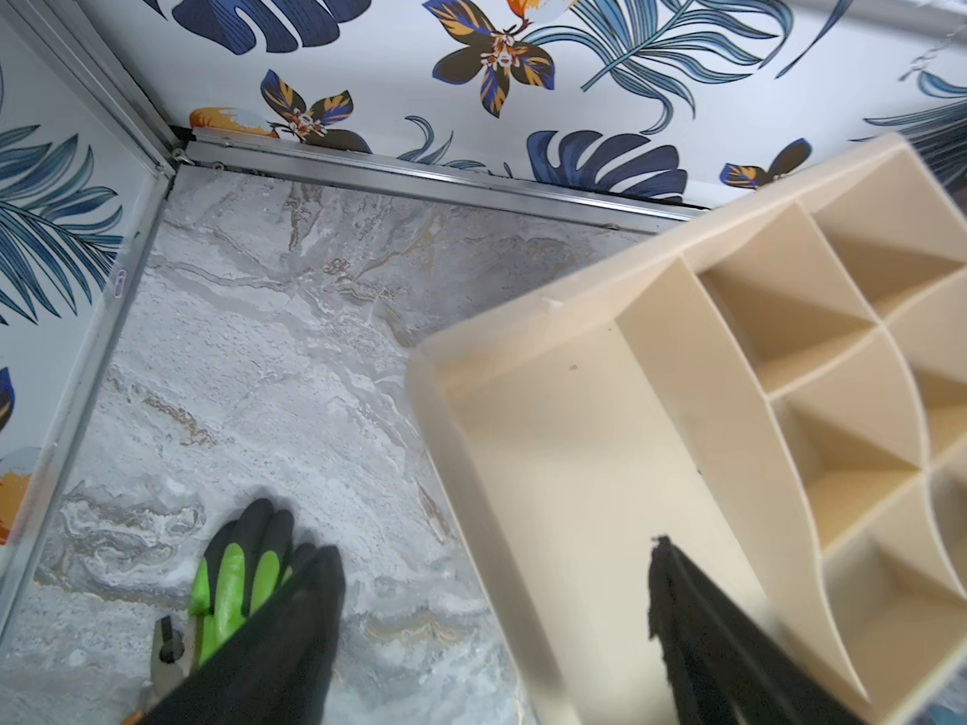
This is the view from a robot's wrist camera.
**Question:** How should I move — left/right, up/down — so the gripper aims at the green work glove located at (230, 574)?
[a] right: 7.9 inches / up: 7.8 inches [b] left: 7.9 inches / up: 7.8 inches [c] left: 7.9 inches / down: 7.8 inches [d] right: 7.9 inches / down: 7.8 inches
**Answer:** c

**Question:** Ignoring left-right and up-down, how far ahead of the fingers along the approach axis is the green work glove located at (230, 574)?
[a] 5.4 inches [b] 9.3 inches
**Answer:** a

